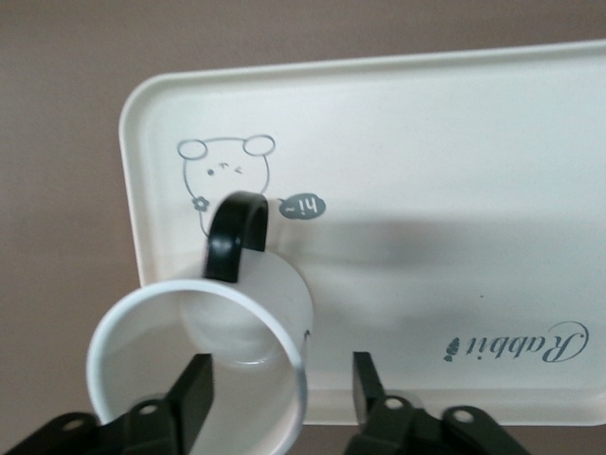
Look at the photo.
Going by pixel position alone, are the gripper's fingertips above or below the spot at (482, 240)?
In the camera image, the gripper's fingertips are below the spot at (482, 240).
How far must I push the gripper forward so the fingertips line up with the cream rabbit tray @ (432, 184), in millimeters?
Around 56 millimeters forward.
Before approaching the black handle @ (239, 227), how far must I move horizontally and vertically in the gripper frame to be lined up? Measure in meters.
Move 0.021 meters left and 0.064 meters up.
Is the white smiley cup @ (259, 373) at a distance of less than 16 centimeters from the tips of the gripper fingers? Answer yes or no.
Yes
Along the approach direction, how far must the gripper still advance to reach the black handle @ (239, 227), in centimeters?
Close to 1.3 centimeters.
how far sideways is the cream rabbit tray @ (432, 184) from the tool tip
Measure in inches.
Maybe 3.3 inches right.
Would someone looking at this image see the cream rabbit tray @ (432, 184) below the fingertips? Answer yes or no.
No.
